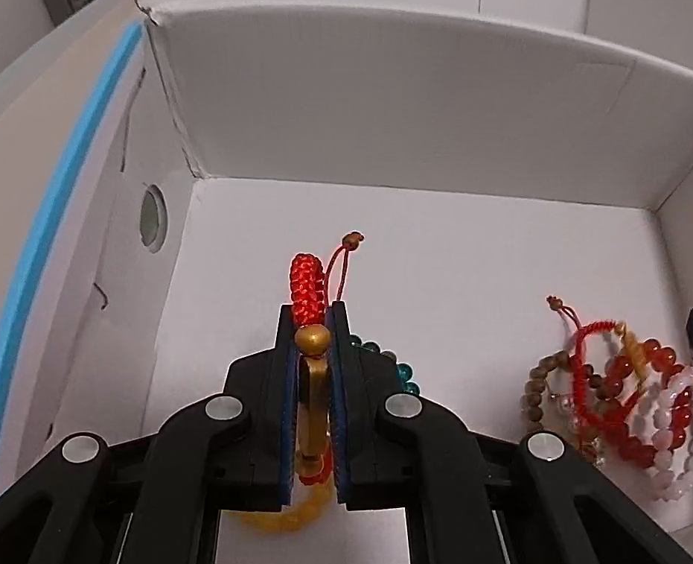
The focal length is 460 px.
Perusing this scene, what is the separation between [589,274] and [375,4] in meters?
0.20

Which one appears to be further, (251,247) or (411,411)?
(251,247)

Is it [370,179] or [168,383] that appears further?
[370,179]

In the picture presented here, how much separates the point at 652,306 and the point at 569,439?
0.358 feet

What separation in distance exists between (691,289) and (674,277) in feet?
0.06

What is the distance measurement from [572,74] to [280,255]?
0.18 meters

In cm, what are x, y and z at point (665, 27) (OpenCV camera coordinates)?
(24.5, -17.4, 24.0)

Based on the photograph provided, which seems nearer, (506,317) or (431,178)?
(506,317)

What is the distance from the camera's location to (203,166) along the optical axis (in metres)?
0.26

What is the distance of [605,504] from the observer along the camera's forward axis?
0.176 ft

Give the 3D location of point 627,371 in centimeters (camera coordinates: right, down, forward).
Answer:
(15.8, 5.6, 22.1)

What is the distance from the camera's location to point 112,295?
0.17 meters

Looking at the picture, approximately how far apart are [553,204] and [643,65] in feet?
0.38

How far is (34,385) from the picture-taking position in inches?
4.46

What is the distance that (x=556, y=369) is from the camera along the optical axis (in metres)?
0.23

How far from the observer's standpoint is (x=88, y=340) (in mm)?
151

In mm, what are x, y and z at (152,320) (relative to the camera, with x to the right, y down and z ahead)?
(-97, 22, 217)

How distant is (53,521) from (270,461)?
35 mm

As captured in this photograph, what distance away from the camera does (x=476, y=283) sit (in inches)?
9.83

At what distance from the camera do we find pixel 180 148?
232mm

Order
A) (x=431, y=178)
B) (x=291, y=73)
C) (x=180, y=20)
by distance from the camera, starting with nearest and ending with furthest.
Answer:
(x=180, y=20) < (x=291, y=73) < (x=431, y=178)

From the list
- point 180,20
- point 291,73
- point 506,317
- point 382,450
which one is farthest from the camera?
point 506,317

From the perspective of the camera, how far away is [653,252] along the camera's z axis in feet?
0.87
